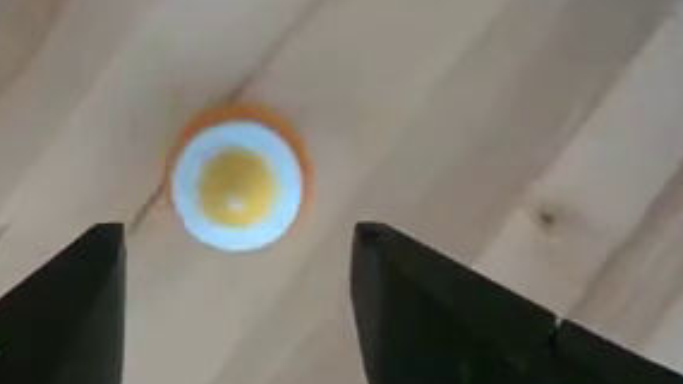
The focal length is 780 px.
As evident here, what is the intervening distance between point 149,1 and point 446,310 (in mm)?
192

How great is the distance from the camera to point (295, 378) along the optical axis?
0.264m

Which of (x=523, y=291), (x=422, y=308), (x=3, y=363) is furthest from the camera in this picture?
(x=523, y=291)

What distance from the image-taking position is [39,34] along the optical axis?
24.1cm

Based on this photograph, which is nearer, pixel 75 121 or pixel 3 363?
pixel 3 363

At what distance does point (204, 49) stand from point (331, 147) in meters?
0.052

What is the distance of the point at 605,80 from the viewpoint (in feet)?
0.869

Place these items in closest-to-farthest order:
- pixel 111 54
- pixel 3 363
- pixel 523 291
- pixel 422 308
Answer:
pixel 3 363 < pixel 422 308 < pixel 111 54 < pixel 523 291

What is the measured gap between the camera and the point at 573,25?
0.859 feet

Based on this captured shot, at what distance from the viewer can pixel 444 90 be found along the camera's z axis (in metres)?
0.259

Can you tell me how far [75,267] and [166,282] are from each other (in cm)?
17.3

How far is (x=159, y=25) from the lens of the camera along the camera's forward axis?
9.67 inches

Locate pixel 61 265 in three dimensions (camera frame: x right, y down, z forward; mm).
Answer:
(-32, 9, 87)

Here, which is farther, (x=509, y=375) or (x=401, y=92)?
(x=401, y=92)

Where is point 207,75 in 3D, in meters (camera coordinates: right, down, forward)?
(-0.044, -0.038, 0.249)

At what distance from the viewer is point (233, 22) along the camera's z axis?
248 millimetres

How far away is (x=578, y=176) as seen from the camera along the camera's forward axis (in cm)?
26.7

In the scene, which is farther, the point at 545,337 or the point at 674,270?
the point at 674,270

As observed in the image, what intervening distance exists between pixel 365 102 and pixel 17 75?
0.115 meters

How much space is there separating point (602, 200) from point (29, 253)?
18.6cm

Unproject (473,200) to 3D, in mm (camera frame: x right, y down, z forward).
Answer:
(40, 2, 264)

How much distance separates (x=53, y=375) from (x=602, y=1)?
9.31 inches

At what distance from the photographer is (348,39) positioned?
0.254m
